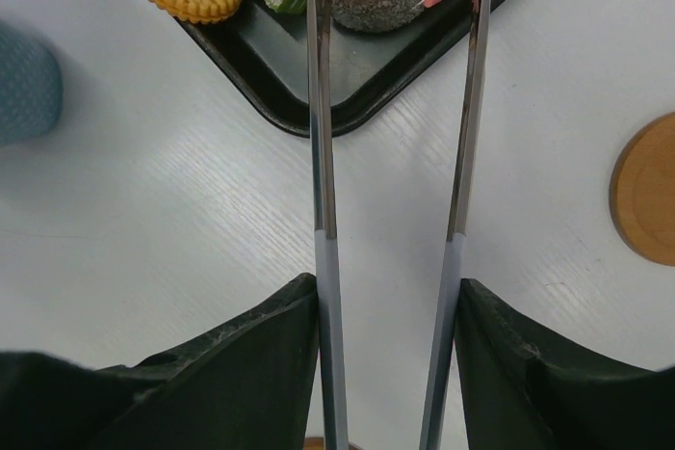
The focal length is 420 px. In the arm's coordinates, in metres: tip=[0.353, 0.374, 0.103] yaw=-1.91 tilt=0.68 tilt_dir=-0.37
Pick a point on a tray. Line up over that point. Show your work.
Tray: pixel (254, 43)
Going straight down, the gripper lands at: (385, 231)
Gap right in the picture ≈ -0.068 m
Gap up in the picture ≈ 0.100 m
Picture right, in the arm's axes = (cos(yaw), sin(yaw)) = (cos(-1.91), sin(-1.91)) = (-0.333, -0.943)
Picture up, in the arm's axes = (-sin(yaw), cos(yaw)) = (0.943, -0.333)
Move = gap right × picture right + gap up × picture up = -0.068 × (-0.333, -0.943) + 0.100 × (0.943, -0.333) = (0.117, 0.031) m
Target = tip + move = (0.353, 0.374) + (0.117, 0.031) = (0.470, 0.405) m
Distance to move = √(0.117² + 0.031²) = 0.121 m
Lined up before moving (within 0.02 m)? 0.121 ≥ 0.02, so no
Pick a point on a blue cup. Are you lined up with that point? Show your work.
Blue cup: pixel (24, 69)
Going straight down, the gripper lands at: (385, 231)
Gap right in the picture ≈ -0.162 m
Gap up in the picture ≈ 0.080 m
Picture right, in the arm's axes = (cos(yaw), sin(yaw)) = (cos(-1.91), sin(-1.91)) = (-0.333, -0.943)
Picture up, in the arm's axes = (-sin(yaw), cos(yaw)) = (0.943, -0.333)
Move = gap right × picture right + gap up × picture up = -0.162 × (-0.333, -0.943) + 0.080 × (0.943, -0.333) = (0.129, 0.126) m
Target = tip + move = (0.353, 0.374) + (0.129, 0.126) = (0.482, 0.500) m
Distance to move = √(0.129² + 0.126²) = 0.180 m
Lined up (within 0.02 m)? 0.180 ≥ 0.02, so no
